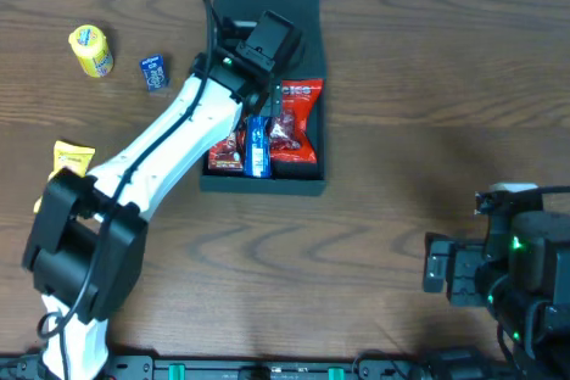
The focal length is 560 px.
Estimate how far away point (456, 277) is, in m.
0.573
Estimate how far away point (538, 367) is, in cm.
42.1
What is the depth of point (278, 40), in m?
0.637
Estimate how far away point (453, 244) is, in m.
0.580
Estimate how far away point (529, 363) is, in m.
0.432
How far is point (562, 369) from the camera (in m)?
0.412
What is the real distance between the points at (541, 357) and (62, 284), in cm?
39.6
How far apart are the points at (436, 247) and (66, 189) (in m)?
0.383
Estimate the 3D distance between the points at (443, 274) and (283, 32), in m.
0.319
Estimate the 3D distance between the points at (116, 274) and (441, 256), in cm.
34.4
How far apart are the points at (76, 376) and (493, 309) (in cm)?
46.0
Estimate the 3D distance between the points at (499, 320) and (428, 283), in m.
0.098
